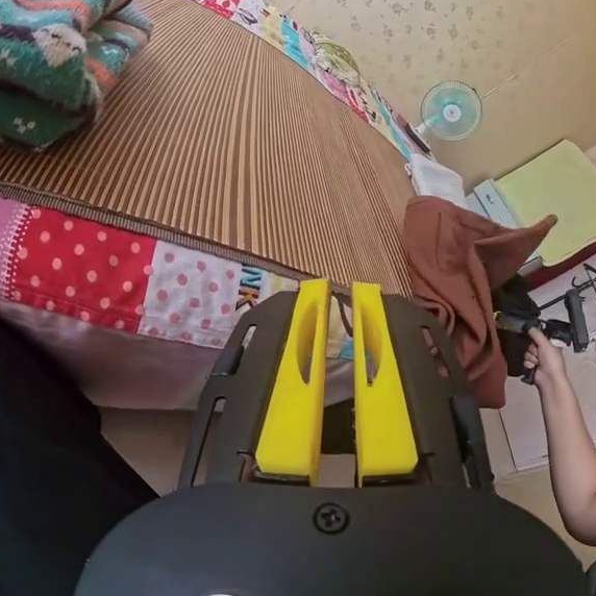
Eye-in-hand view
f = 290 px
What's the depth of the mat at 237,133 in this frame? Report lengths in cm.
Around 43.7 cm.

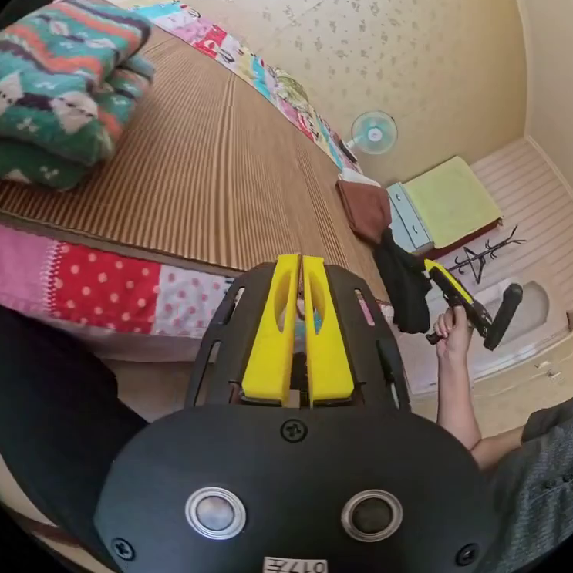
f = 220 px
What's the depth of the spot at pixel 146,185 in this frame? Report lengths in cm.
Around 26.0 cm.

